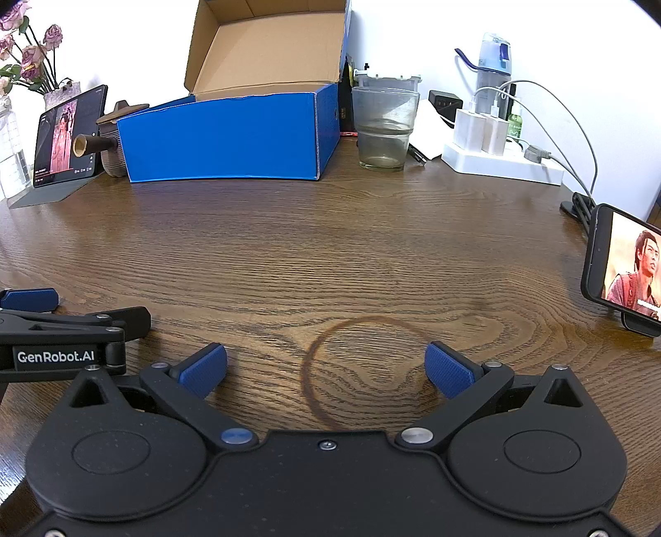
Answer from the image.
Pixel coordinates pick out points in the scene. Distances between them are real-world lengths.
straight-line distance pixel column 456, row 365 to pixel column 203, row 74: 24.9in
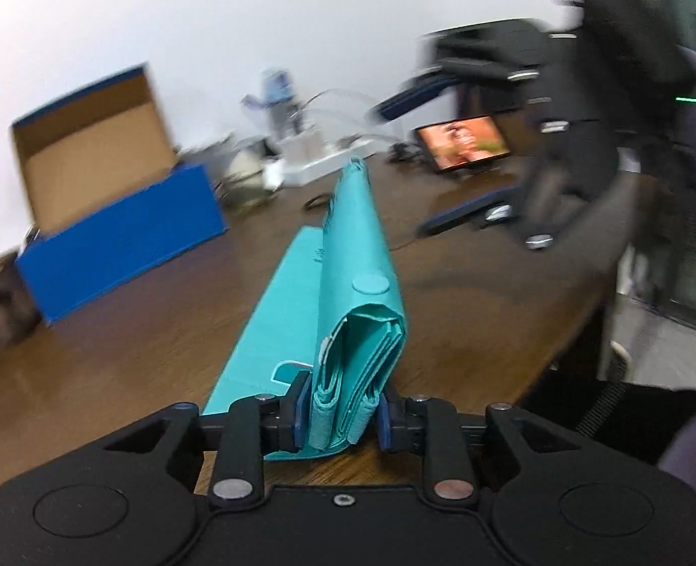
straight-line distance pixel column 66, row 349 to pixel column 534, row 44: 18.3in
